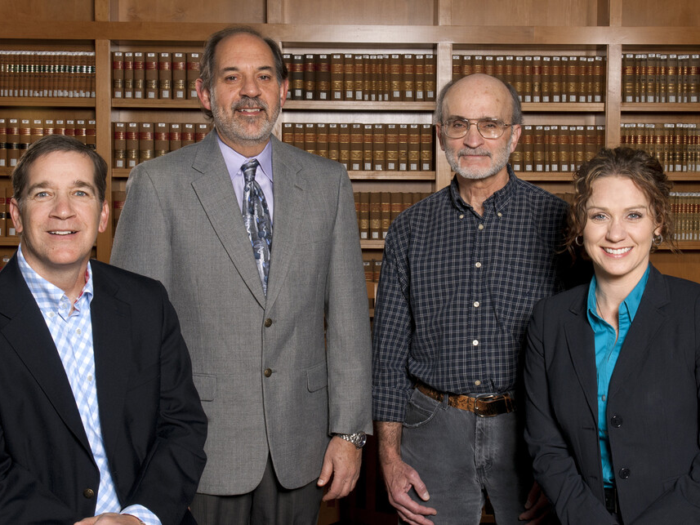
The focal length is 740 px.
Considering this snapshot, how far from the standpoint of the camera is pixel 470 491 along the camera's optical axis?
77.1 inches

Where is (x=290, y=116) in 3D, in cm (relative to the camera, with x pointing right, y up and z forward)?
(-38, 93, 475)

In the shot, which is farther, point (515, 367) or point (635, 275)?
point (515, 367)

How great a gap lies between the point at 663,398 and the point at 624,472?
169mm

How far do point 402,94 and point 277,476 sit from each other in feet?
10.3

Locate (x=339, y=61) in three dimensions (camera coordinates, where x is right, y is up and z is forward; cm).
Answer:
(-6, 122, 452)

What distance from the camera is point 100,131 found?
4.48m

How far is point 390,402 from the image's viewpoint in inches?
82.0

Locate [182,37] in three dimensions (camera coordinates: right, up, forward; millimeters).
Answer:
(-998, 1339, 4445)

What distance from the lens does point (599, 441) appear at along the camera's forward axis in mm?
1570

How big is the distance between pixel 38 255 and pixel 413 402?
105 centimetres

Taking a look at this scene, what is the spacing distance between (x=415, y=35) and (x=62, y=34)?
2.10m

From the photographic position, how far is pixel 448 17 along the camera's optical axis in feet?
14.9

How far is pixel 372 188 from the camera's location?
15.6ft

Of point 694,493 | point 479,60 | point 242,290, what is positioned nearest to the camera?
point 694,493

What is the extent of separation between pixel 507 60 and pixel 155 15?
7.47ft

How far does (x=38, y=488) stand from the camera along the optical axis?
1443mm

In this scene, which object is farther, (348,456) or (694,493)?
(348,456)

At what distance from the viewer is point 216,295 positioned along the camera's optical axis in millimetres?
1857

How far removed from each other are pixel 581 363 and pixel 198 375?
920mm

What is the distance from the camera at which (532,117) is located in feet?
15.7

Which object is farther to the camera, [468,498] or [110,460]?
[468,498]

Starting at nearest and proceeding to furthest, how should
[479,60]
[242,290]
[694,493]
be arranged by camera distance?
[694,493] → [242,290] → [479,60]
